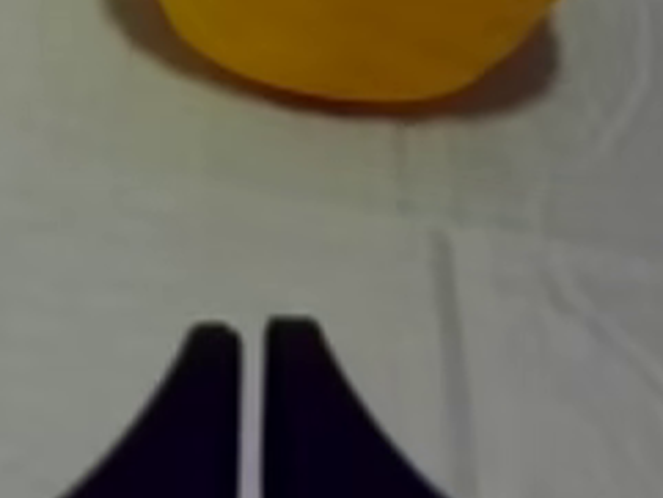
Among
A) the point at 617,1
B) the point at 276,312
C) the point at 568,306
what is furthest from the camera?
the point at 617,1

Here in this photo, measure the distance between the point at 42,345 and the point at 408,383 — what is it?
0.105 m

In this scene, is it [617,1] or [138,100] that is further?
[617,1]

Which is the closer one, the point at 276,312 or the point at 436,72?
the point at 276,312

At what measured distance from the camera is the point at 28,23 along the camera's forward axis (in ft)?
1.166

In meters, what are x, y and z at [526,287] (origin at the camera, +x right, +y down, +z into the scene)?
(0.063, 0.013, 0.345)

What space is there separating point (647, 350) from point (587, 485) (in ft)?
0.196

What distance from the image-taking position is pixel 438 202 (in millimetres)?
357

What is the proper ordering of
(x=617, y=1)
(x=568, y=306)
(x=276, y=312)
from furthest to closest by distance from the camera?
(x=617, y=1) > (x=568, y=306) > (x=276, y=312)

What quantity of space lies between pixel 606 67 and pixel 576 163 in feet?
0.211

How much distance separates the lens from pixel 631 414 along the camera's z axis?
1.069ft

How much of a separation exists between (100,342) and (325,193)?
9.3 cm

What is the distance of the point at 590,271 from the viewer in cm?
35.8

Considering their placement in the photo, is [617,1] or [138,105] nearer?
[138,105]

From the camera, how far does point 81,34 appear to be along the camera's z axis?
1.180 ft

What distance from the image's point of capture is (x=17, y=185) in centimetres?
31.5

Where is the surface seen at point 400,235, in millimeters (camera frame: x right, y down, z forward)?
(22, -4, 344)

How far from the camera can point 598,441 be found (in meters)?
0.317

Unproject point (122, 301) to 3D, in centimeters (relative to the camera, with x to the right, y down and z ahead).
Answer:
(-5.9, 1.5, 30.1)

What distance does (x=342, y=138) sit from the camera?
36.2 centimetres

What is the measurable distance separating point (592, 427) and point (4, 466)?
6.79 inches

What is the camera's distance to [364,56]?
1.128 feet

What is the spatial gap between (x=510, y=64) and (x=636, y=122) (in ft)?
0.184
